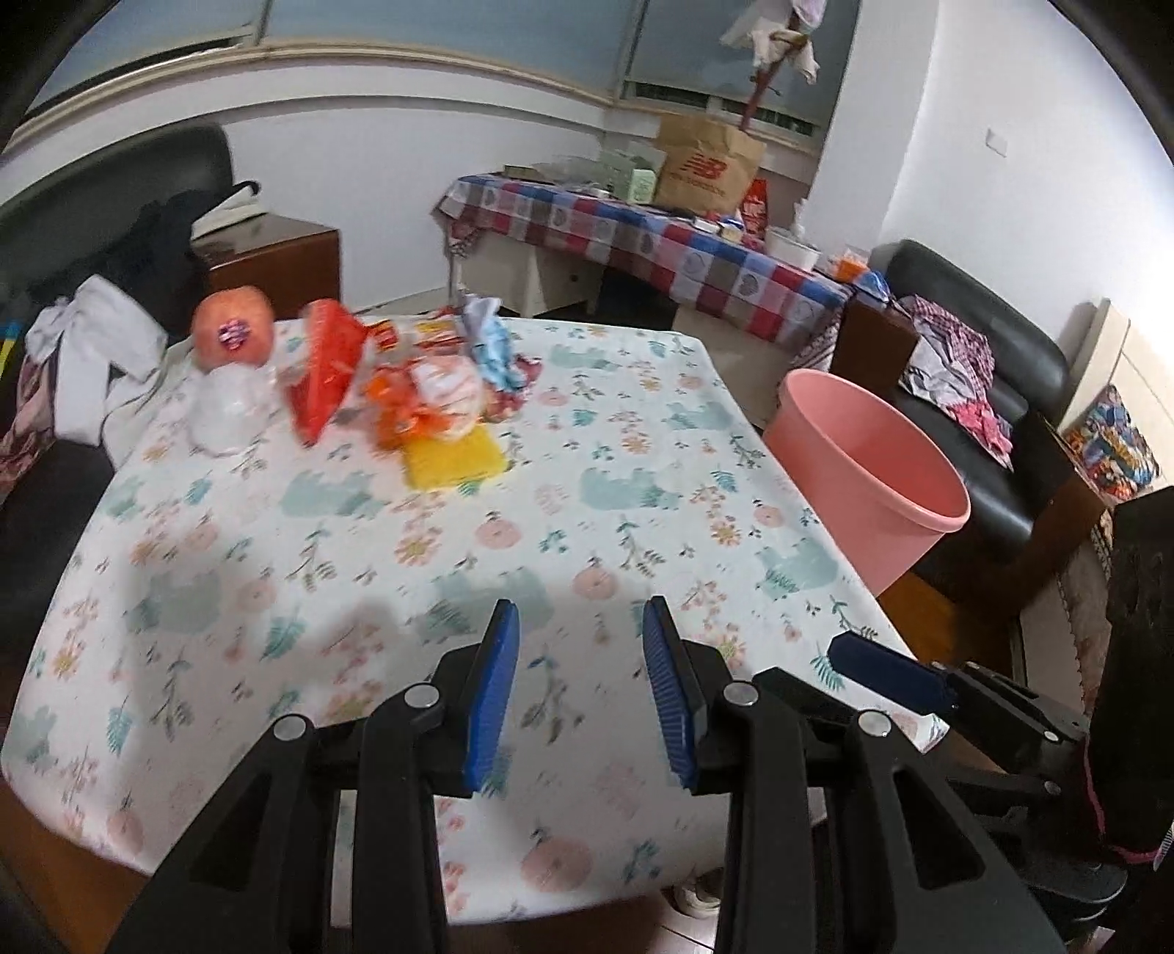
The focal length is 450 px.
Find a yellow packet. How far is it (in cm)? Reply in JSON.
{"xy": [456, 459], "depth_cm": 25.7}
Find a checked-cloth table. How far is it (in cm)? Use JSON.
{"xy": [661, 228], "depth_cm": 99.4}
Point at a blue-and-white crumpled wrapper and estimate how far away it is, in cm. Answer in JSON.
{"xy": [492, 346], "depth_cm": 28.4}
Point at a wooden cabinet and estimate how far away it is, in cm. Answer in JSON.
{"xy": [279, 250], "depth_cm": 37.8}
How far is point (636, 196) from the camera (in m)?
1.21
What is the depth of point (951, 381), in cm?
91.9
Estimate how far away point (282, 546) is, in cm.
19.5
